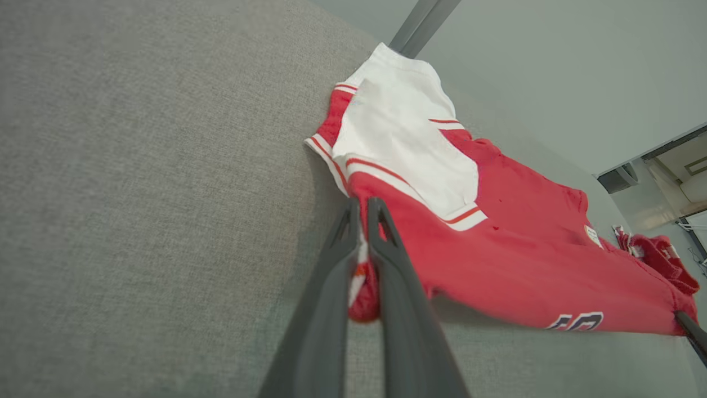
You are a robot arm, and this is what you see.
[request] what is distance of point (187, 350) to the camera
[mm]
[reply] 134 millimeters
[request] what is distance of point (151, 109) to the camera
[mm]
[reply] 168 millimeters
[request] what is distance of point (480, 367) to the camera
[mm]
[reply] 209 millimeters
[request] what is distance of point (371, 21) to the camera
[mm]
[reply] 601 millimeters
